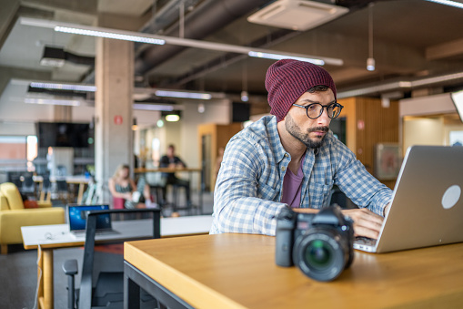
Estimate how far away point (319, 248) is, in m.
0.850
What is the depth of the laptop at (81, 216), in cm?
320.3
